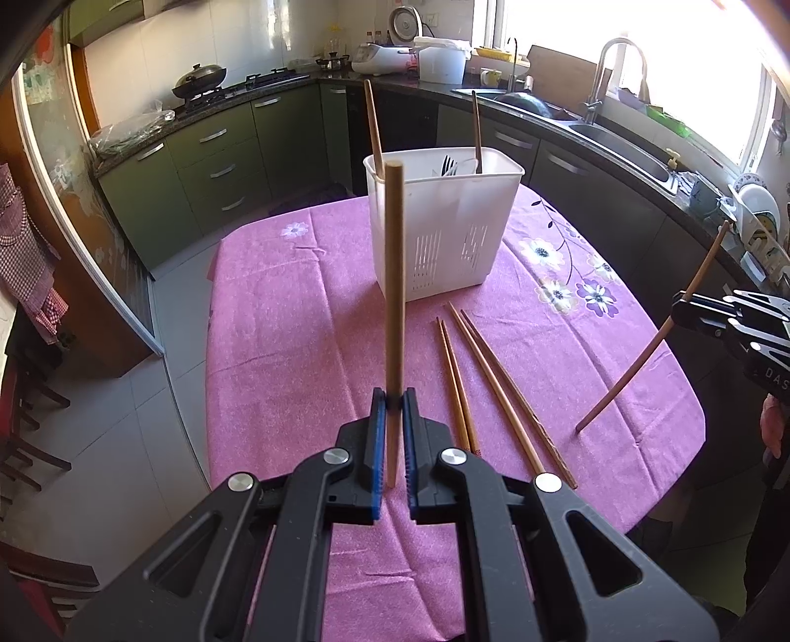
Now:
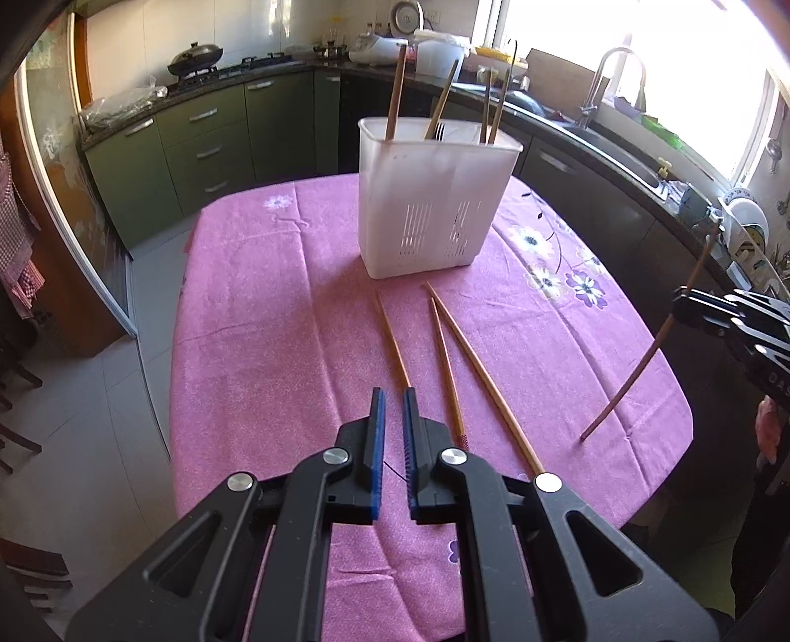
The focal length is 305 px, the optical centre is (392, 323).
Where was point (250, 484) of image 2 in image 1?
on the gripper
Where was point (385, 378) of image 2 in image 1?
hidden
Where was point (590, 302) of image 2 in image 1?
[601, 311]
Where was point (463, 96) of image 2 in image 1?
[468, 101]
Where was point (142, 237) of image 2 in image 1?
[163, 258]
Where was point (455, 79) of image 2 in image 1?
[460, 84]
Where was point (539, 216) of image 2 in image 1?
[550, 225]
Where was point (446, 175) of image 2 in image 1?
[451, 206]
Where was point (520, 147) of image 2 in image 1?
[521, 170]
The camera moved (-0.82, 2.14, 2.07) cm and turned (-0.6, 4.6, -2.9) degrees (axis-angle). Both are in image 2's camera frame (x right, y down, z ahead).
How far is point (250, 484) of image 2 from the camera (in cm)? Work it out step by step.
In image 1: it moves with the camera, so can't triangulate
Estimated depth ≈ 6.5 cm
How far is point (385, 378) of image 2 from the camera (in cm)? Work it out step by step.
In image 1: hidden, so can't triangulate
Estimated depth ≈ 25.7 cm
